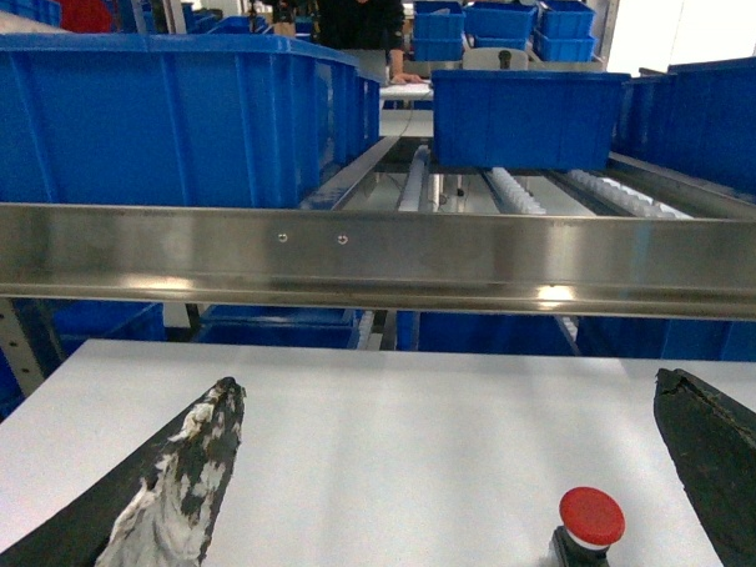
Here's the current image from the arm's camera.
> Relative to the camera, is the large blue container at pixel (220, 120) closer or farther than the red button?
Farther
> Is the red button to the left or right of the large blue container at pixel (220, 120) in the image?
Right
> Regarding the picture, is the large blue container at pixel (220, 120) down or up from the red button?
Up
